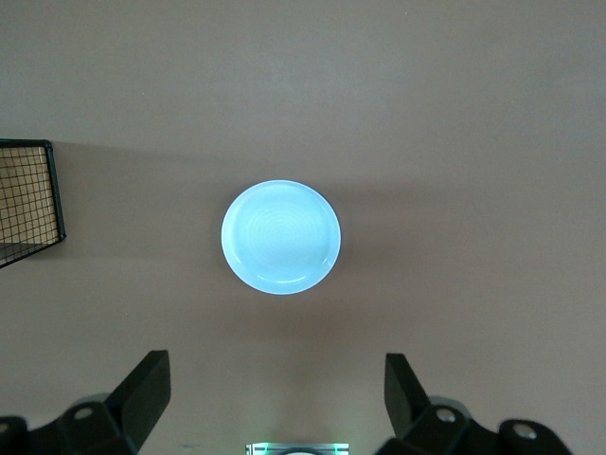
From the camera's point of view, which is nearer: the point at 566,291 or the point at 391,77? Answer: The point at 391,77 is the nearer one.
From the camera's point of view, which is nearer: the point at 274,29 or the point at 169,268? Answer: The point at 274,29 is the nearer one.
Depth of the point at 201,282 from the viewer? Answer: I'd say 60.3 cm.
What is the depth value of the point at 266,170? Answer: Roughly 55.4 cm from the viewpoint.
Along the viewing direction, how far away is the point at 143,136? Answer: The depth is 54.3 cm.
